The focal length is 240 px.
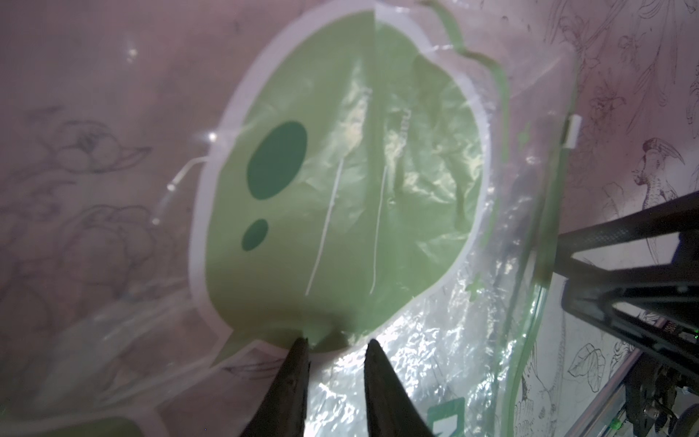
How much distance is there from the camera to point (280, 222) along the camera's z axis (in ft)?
0.285

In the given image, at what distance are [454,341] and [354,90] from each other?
0.132m

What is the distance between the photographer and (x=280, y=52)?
7.8 centimetres

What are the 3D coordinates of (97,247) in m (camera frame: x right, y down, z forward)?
(-0.068, 0.009, 0.069)

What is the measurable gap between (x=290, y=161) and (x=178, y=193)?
35 millimetres

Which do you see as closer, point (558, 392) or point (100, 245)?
point (100, 245)

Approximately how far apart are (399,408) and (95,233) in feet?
0.307

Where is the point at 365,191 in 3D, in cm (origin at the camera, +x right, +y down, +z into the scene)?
(1.0, -0.8, 9.3)

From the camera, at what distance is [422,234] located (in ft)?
0.363

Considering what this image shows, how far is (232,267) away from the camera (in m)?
0.083

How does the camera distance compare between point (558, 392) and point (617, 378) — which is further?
point (617, 378)

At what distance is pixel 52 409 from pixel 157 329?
3.0 cm

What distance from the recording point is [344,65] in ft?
0.261

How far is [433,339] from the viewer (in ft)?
0.422

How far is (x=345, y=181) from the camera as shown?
0.295 feet

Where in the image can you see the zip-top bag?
(435,359)

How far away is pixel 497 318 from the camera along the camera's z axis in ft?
0.493

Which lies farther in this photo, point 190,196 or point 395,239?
point 395,239
